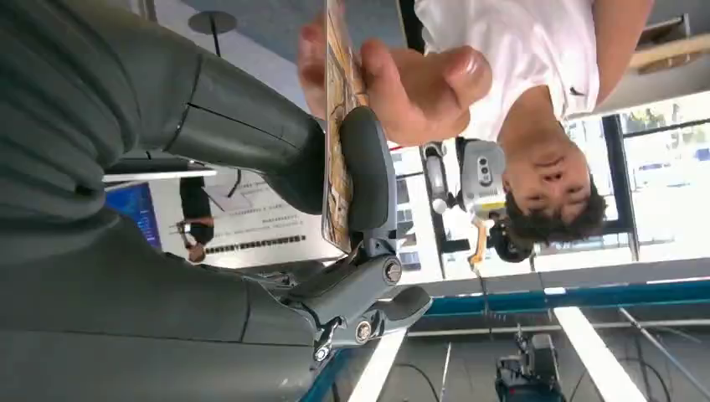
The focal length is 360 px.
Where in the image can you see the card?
(337, 125)

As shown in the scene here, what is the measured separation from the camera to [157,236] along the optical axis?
6307 mm
